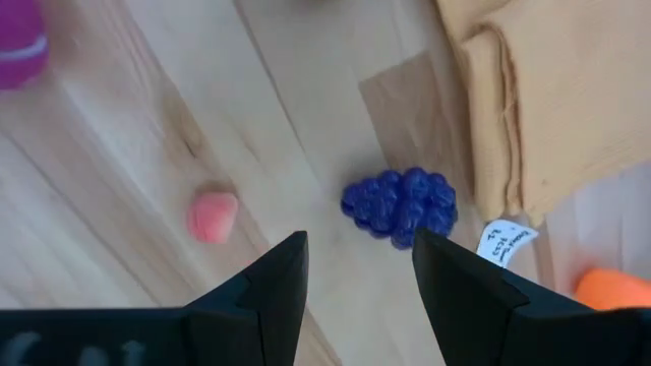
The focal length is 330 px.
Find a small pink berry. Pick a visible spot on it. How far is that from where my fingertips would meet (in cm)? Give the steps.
Where the fingertips would meet: at (359, 244), depth ~ 11.0 cm
Small pink berry: at (213, 216), depth ~ 16.6 cm
Ahead = object depth - fingertip depth = 16.6 - 11.0 = 5.6 cm
Right of the fingertips ~ -6.8 cm
Down from the fingertips ~ -0.4 cm
Straight-line distance = sqrt(ahead**2 + right**2 + down**2) = sqrt(5.6**2 + (-6.8)**2 + (-0.4)**2) = 8.8 cm
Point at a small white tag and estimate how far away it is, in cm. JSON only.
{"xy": [506, 241], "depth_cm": 24.8}
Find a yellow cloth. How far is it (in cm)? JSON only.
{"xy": [570, 92], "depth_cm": 19.3}
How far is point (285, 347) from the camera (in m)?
0.076
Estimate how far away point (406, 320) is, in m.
0.255
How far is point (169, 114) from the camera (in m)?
0.166
